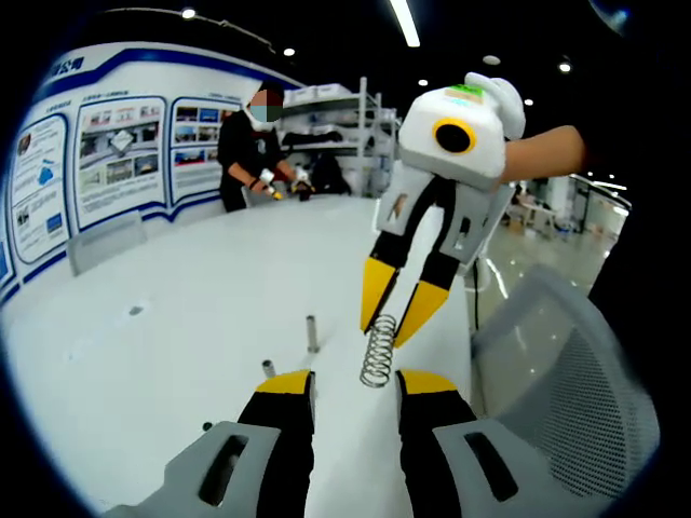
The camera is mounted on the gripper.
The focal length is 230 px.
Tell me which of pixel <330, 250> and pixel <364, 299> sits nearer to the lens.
Pixel <364, 299>.
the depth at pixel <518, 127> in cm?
10.2 cm.
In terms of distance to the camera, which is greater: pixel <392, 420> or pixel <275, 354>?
Pixel <275, 354>.
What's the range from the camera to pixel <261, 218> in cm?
101.1 cm.
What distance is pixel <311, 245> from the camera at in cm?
68.4 cm.
